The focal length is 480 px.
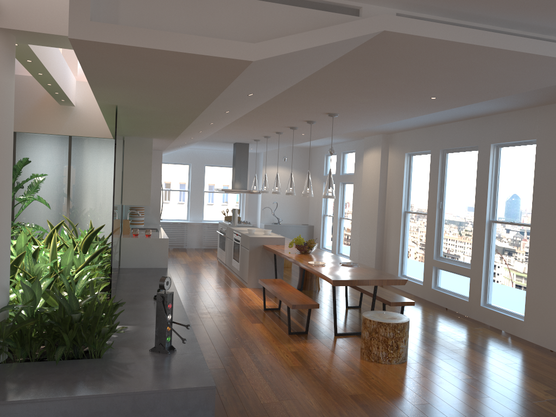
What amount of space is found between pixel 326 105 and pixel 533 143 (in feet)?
8.61

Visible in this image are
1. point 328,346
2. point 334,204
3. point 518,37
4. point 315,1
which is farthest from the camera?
point 334,204

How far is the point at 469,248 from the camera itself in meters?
6.70

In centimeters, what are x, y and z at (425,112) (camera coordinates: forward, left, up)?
(521, -160, 104)

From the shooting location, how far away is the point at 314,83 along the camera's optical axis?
409 centimetres

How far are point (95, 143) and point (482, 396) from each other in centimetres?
620

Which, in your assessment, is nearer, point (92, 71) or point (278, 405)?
point (92, 71)

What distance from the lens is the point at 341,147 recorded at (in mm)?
10791

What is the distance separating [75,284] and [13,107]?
1677 mm

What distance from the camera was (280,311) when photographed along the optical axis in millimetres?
6387

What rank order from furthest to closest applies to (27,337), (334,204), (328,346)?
(334,204) → (328,346) → (27,337)

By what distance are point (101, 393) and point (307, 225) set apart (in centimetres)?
954

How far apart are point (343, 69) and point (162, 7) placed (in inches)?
60.6

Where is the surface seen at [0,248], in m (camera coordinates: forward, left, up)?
(3.25, 1.87, -0.27)

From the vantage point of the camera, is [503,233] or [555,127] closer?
[555,127]

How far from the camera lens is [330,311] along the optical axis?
21.3ft

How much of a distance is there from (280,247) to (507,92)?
425cm

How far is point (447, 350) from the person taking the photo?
509cm

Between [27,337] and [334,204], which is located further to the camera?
[334,204]

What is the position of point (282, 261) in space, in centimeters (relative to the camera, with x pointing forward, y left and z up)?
(791, -7, -87)

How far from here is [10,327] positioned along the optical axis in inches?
124

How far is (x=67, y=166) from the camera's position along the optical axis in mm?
7300

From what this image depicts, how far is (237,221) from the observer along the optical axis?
9.59m
